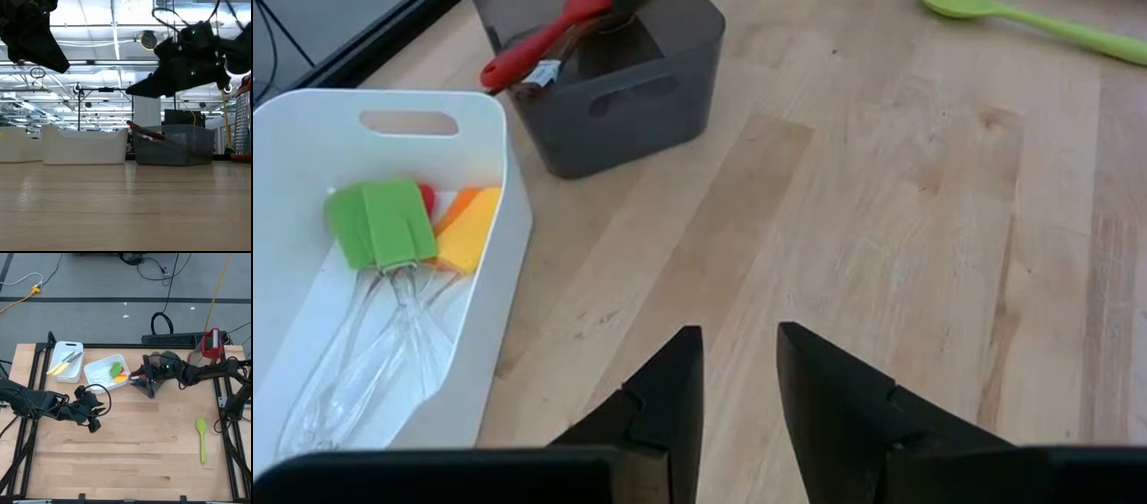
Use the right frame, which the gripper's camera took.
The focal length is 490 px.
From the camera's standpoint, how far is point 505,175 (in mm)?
258

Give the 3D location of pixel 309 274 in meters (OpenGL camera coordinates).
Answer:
(-0.231, -0.014, -0.283)

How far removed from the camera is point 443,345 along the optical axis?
26.6 centimetres

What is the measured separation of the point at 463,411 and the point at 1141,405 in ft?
1.11

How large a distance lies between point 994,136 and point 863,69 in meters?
0.11

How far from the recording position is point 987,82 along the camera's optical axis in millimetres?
385

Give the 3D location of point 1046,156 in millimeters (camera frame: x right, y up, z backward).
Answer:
(240, 67, -345)

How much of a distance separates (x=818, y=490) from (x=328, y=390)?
0.901 feet

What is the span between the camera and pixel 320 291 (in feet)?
0.93

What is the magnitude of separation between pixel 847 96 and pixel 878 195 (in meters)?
0.10

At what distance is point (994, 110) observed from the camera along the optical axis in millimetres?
369

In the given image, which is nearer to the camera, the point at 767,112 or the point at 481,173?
the point at 481,173

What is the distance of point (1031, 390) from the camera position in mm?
259

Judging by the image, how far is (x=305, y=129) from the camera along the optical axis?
0.27 meters

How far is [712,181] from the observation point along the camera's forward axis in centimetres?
33.4

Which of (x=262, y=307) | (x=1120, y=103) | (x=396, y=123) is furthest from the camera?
(x=1120, y=103)

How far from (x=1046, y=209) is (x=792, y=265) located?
17.3 centimetres

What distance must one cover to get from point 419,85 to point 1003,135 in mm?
443

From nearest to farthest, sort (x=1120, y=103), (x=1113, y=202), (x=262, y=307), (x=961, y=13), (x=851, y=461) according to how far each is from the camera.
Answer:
(x=851, y=461) → (x=262, y=307) → (x=1113, y=202) → (x=1120, y=103) → (x=961, y=13)

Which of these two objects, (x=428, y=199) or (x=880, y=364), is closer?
(x=880, y=364)

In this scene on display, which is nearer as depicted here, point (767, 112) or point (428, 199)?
point (428, 199)

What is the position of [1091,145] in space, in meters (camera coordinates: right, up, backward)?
(0.276, 0.075, -0.350)

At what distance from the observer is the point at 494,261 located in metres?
0.25
